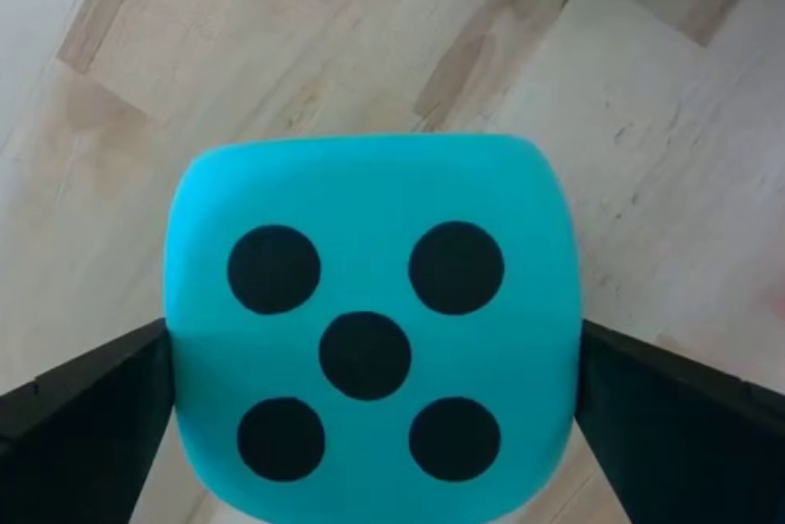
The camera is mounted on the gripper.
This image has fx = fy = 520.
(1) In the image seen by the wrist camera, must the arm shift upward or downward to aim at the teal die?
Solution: Up.
